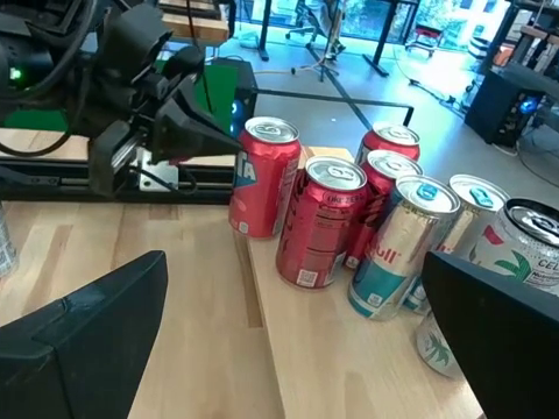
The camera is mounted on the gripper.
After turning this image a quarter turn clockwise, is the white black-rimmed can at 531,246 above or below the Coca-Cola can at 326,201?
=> Below
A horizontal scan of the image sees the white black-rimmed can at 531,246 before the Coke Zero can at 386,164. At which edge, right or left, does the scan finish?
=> Left
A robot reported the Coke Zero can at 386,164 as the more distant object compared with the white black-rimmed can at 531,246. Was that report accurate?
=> Yes
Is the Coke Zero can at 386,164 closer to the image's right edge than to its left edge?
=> Yes
